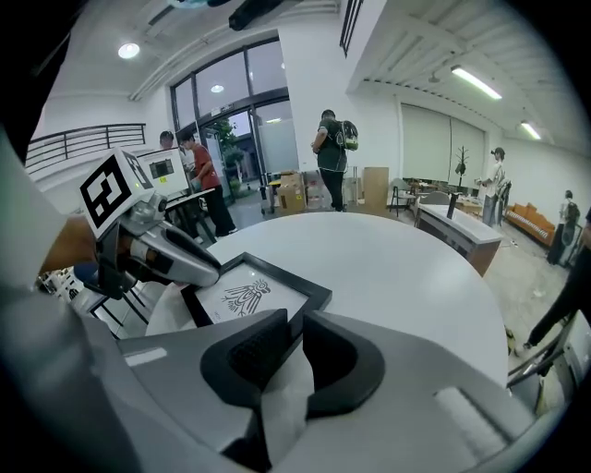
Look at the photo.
What's the camera depth reading for the spot at (x=399, y=237)?
around 0.24 m
What distance separates the spot at (x=401, y=176) from the camera?
around 2.69 m
What depth does the camera see the spot at (x=352, y=278) at?
around 0.18 m
How far is the spot at (x=415, y=238) from where the picture was taken?
around 0.23 m
The spot at (x=415, y=238) from the spot at (x=399, y=237), distance?
around 0.03 m
How far is the spot at (x=289, y=166) from where the picture was taken?
around 3.27 m
Straight-line distance, the spot at (x=289, y=166) to the spot at (x=293, y=196)?
around 1.19 m
How far does the spot at (x=401, y=176) sit from the spot at (x=352, y=278)?
around 3.84 m
